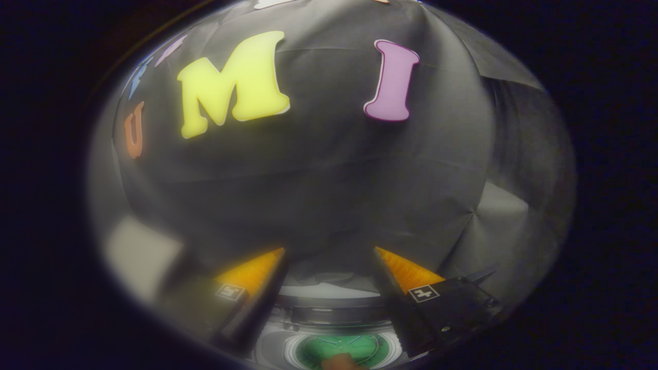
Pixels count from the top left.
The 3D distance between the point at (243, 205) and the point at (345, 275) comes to 26 in.
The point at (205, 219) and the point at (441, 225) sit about 37 in from each other.
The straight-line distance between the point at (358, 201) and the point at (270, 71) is 19 in.
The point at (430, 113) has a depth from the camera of 14 in.
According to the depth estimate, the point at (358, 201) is 21 in from the camera.
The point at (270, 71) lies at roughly 10 in from the camera.
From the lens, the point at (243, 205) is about 20 in away.
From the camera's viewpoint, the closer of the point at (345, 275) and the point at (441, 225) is the point at (441, 225).
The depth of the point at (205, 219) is 21 in.
